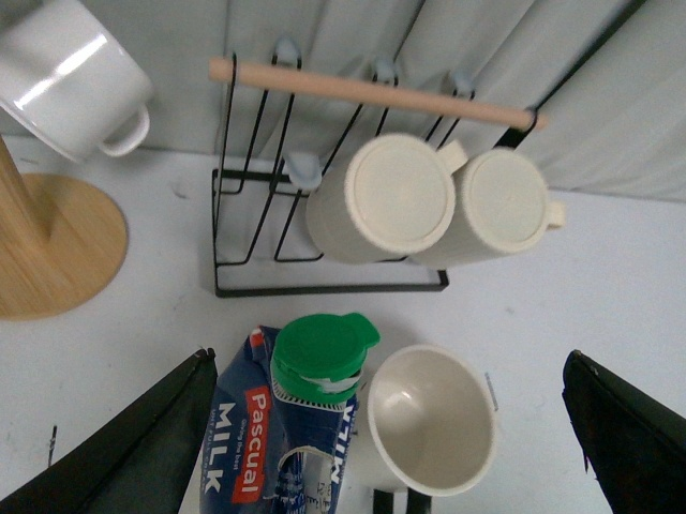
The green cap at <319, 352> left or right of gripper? left
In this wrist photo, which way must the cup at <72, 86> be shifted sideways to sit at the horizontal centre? right
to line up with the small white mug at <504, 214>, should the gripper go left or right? right
